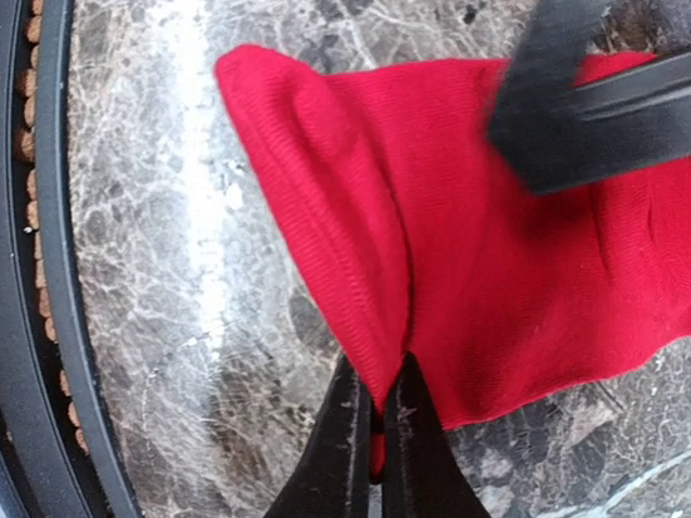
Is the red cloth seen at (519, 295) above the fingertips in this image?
yes
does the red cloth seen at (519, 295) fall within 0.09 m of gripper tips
yes
